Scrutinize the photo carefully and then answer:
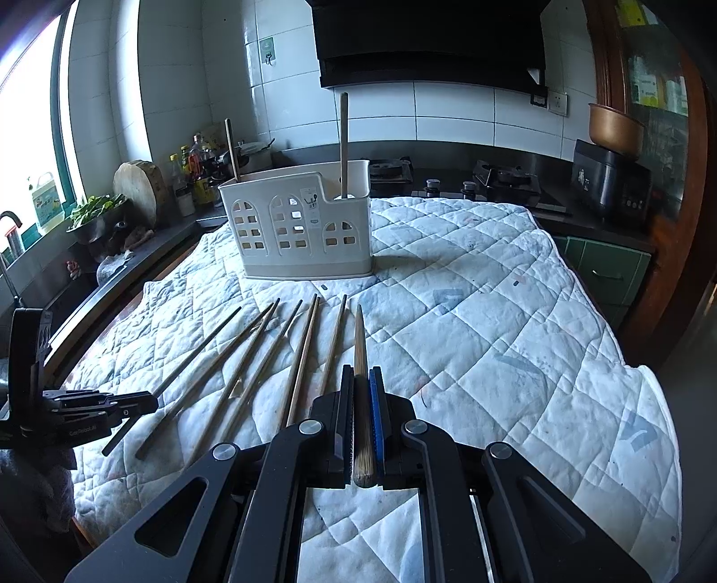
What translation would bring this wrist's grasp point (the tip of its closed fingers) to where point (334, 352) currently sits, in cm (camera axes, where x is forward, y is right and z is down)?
(12.8, -2.3, 0.8)

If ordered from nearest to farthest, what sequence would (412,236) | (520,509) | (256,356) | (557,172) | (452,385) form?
(520,509) → (452,385) → (256,356) → (412,236) → (557,172)

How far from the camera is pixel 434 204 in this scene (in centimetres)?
56.1

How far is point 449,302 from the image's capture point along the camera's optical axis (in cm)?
30.8

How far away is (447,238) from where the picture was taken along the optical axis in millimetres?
436

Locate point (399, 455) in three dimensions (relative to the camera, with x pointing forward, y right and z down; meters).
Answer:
(0.066, 0.012, 0.041)

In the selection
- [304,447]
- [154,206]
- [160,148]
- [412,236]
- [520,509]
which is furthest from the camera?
[160,148]

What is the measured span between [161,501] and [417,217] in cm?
54.4

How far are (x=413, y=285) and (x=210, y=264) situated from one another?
363 millimetres

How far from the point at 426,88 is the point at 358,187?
2.916ft

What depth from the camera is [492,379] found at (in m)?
0.22

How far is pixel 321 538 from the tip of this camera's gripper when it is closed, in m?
0.12

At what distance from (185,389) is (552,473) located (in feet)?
1.10

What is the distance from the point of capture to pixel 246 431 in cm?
19.9

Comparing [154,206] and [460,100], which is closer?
[154,206]

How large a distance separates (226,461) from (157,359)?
0.990ft

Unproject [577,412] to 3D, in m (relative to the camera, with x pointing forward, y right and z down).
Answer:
(0.169, 0.191, 0.093)

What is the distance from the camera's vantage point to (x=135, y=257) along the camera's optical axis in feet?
2.05

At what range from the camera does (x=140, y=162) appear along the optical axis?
2.077 ft

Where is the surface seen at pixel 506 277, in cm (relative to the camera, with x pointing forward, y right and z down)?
(33.4, 20.1, -3.7)

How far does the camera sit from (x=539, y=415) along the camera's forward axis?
0.18 m

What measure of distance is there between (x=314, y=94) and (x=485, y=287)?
1099mm

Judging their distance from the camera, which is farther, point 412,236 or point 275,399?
point 412,236

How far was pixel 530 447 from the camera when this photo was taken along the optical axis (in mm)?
160

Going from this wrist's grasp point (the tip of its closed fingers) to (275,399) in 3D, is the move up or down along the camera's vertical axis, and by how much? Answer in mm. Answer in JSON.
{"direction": "down", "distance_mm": 45}

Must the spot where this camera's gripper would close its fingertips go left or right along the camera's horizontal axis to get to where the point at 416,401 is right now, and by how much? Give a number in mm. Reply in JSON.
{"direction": "right", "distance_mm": 47}

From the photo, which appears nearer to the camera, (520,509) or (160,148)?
(520,509)
